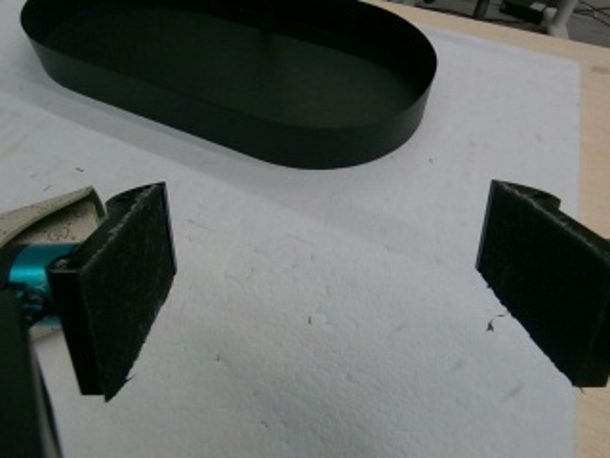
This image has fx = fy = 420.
**Question:** Could you estimate how far the spot at pixel (380, 231) is from the camera? Tell me briefly.
**Answer:** About 21.2 centimeters from the camera.

**Question:** From where the camera is, is the spot at pixel (424, 317) the more distant one compared to the spot at pixel (92, 270)? Yes or no?
**Answer:** yes

**Question:** From the camera's viewpoint, is the spot at pixel (408, 413) closer in than the spot at pixel (591, 31)? Yes or no?
**Answer:** yes

**Question:** From the camera's point of view, which is nearer: the spot at pixel (265, 195) or the spot at pixel (134, 60)? Tell me briefly.
**Answer:** It looks like the spot at pixel (265, 195) is nearer.

